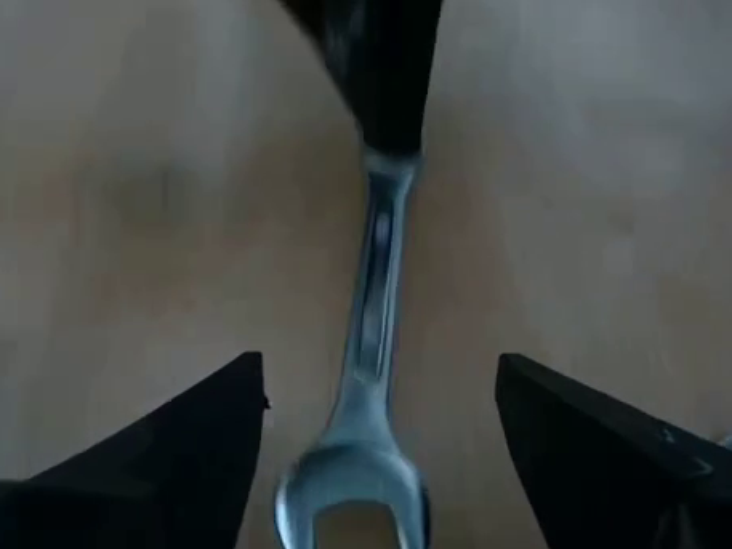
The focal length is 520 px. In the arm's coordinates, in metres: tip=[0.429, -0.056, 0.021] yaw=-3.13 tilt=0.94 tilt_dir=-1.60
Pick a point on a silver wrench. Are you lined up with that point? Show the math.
Silver wrench: pixel (354, 466)
Going straight down, the gripper lands at: (369, 404)
Gap right in the picture ≈ -0.004 m
Gap up in the picture ≈ -0.015 m
Picture right, in the arm's axes = (cos(yaw), sin(yaw)) = (cos(-3.13), sin(-3.13)) = (-1.000, -0.012)
Picture up, in the arm's axes = (-sin(yaw), cos(yaw)) = (0.012, -1.000)
Move = gap right × picture right + gap up × picture up = -0.004 × (-1.000, -0.012) + (-0.015) × (0.012, -1.000) = (0.004, 0.015) m
Goal = tip + move = (0.429, -0.056) + (0.004, 0.015) = (0.433, -0.041) m
Distance to move = √(0.004² + 0.015²) = 0.016 m
Lined up (within 0.02 m)? 0.016 < 0.02, so yes
